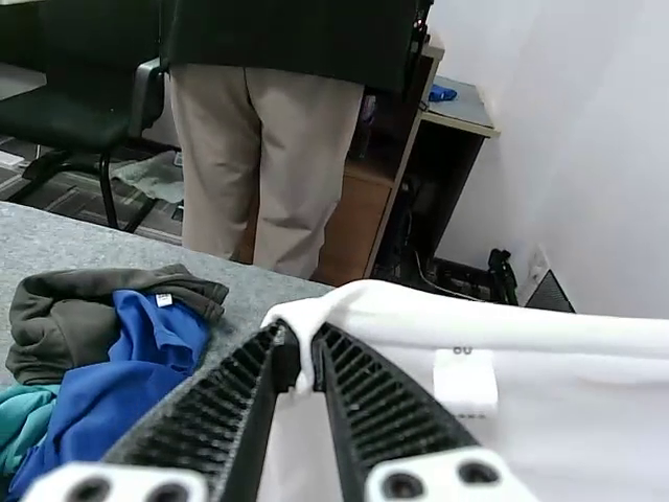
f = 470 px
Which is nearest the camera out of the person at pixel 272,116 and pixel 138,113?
Should be the person at pixel 272,116.

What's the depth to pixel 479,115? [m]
Pixel 479,115 sits about 1.324 m away.

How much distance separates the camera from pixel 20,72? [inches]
The depth is 67.3 in.

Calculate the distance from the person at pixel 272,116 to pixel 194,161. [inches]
Estimated: 8.6 in.

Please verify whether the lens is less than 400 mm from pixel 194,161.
No

